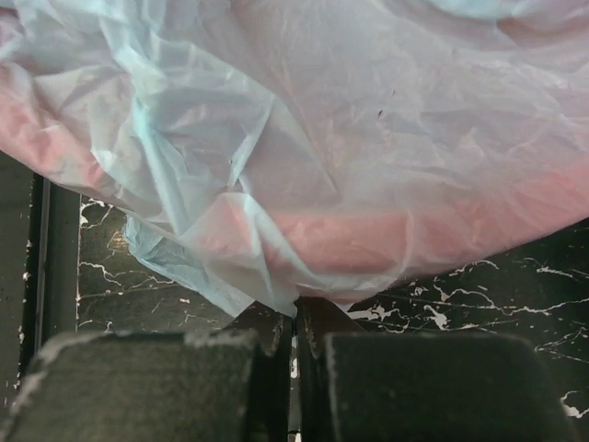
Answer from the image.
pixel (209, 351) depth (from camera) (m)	0.033
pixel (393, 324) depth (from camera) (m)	0.280
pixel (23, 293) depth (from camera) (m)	0.296
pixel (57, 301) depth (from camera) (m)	0.297
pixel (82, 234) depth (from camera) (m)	0.311
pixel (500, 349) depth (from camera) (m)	0.033
